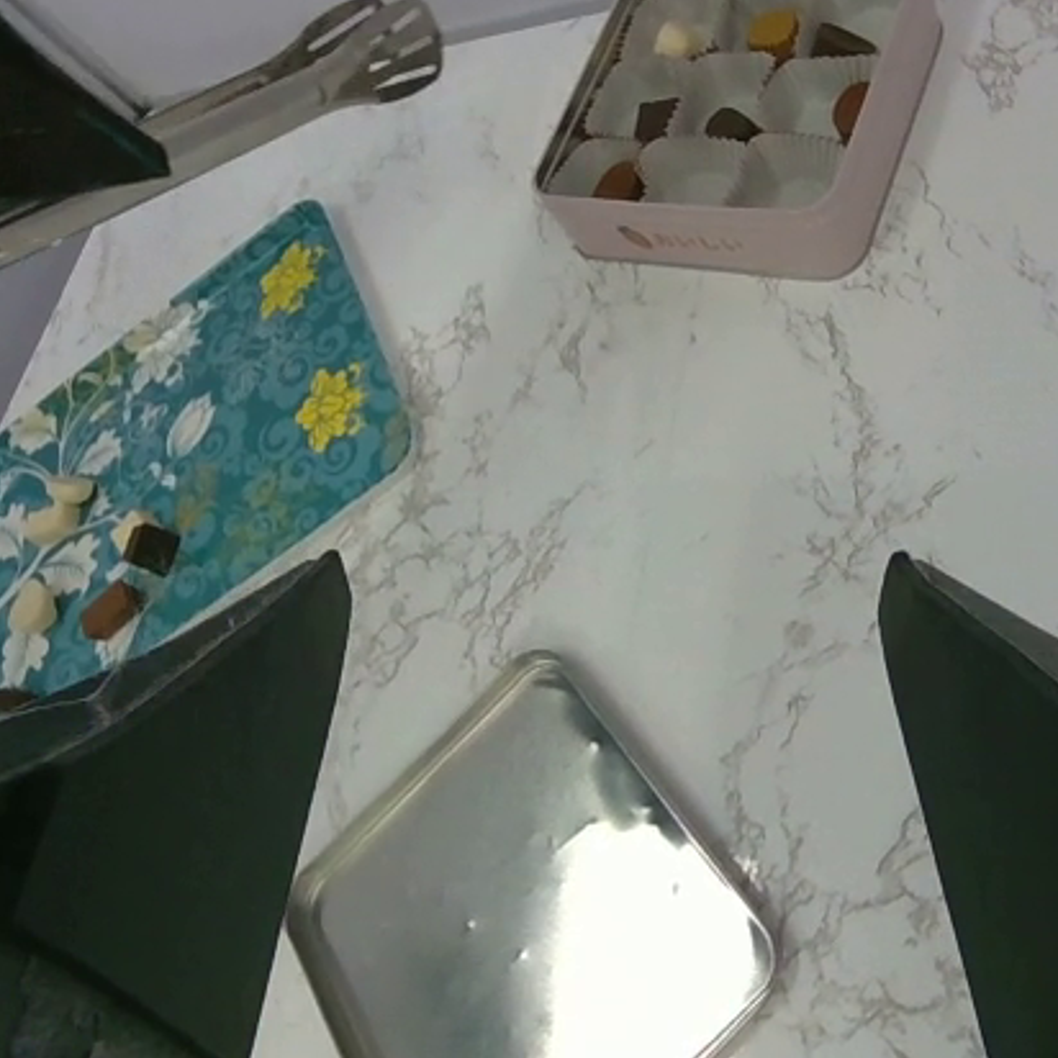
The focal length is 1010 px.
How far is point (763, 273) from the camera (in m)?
0.531
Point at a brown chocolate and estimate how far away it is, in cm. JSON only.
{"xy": [121, 599], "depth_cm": 61.0}
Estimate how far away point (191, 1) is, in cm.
80.8
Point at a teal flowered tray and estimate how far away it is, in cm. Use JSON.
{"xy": [242, 417], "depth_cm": 65.7}
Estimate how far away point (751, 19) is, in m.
0.589
